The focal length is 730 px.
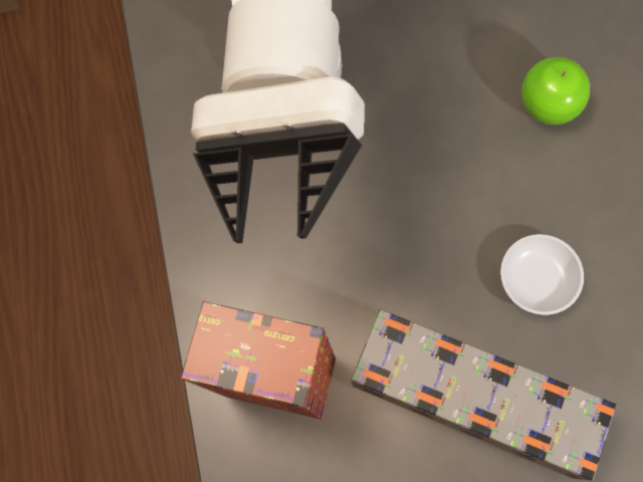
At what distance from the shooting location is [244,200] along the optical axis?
1.483 ft

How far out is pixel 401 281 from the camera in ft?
2.48

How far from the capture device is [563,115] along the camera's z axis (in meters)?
0.75

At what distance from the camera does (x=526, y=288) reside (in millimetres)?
741

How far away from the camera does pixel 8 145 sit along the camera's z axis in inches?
64.46

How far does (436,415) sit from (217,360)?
21.2 cm

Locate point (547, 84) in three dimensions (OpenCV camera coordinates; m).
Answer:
(0.232, -0.161, 0.741)

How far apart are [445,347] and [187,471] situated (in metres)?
0.90

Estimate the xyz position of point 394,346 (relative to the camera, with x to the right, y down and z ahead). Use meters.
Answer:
(0.067, 0.097, 0.669)

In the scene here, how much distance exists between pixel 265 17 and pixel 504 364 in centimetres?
38.4

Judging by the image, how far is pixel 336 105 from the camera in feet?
1.38

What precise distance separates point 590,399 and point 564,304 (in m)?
0.11

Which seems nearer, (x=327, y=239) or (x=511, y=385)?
(x=511, y=385)

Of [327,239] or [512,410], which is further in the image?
[327,239]

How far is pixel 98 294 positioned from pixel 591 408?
112.7 centimetres

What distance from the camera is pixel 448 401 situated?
651 millimetres

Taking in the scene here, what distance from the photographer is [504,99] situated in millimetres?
806

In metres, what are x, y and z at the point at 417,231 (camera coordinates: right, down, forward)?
(0.102, -0.010, 0.770)

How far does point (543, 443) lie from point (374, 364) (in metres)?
0.16

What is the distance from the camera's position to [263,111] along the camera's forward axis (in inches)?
17.20
